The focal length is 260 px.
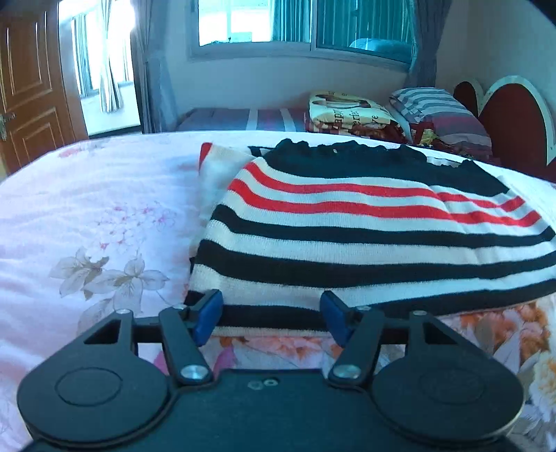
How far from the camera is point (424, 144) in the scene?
1.141 metres

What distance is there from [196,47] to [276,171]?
1760 mm

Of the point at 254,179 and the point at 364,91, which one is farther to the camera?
the point at 364,91

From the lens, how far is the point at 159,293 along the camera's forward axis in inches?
7.01

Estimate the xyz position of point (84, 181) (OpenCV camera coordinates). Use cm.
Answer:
(-28.2, -8.2, 30.9)

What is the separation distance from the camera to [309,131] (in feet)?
3.917

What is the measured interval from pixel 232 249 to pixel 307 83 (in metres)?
1.757

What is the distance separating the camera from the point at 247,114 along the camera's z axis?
151.8cm

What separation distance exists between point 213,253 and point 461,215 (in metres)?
0.269

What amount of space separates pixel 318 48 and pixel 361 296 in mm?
1879

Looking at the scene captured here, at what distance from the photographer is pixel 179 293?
0.179 metres

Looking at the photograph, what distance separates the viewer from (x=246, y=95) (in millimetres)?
1610

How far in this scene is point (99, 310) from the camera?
16.0cm

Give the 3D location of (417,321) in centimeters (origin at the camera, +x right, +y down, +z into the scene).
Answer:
(5.7, 3.3, 8.6)

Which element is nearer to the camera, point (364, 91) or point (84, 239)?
point (84, 239)

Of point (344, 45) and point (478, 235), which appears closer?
point (478, 235)

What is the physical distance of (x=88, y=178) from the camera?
31.6 cm
